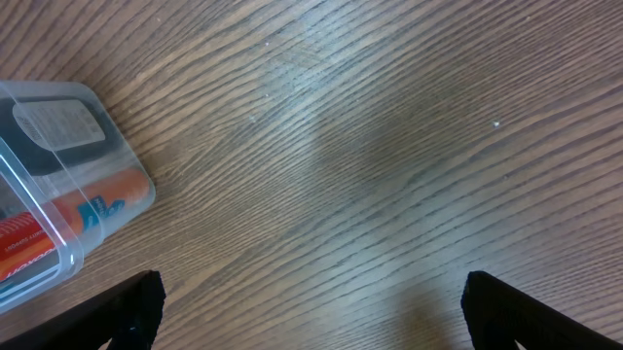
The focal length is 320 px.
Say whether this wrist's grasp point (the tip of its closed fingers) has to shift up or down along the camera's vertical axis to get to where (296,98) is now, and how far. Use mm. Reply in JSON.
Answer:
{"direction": "up", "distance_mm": 89}

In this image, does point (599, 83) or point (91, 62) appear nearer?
point (599, 83)

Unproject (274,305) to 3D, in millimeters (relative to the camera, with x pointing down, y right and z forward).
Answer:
(119, -30, 284)

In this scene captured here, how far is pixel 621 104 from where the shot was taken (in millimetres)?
196

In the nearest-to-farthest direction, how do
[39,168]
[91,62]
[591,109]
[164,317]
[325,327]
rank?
1. [39,168]
2. [591,109]
3. [91,62]
4. [325,327]
5. [164,317]

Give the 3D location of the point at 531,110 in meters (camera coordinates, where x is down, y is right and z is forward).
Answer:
(-0.042, 0.146, 0.205)

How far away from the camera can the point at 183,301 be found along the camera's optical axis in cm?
30.0

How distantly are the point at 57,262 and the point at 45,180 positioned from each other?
4.6 centimetres

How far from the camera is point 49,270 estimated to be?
0.174 m

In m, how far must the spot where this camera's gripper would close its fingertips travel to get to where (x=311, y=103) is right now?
0.156

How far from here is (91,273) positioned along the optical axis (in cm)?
30.7

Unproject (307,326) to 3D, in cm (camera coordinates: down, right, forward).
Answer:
(13.8, -0.1, 28.5)

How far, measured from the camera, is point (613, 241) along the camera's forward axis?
22.1 centimetres

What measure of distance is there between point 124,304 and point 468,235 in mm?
231

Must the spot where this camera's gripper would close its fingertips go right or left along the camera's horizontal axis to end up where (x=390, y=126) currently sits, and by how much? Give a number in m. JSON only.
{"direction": "right", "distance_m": 0.058}

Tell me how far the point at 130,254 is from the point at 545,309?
31.5 cm

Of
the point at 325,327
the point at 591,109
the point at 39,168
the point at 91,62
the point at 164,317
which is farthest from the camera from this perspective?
the point at 164,317

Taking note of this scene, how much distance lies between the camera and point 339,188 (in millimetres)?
241

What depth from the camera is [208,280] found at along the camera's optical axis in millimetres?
287

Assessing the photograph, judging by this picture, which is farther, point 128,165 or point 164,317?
point 164,317

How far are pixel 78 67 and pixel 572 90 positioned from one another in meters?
0.352

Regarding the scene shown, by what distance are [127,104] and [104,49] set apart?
0.043 m

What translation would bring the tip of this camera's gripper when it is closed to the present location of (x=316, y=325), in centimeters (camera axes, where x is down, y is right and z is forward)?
(10.2, 0.8, 18.8)

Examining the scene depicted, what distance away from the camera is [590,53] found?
0.625 ft

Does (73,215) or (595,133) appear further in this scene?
(595,133)

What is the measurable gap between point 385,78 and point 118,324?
19.7cm

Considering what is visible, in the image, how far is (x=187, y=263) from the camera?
28.5 centimetres
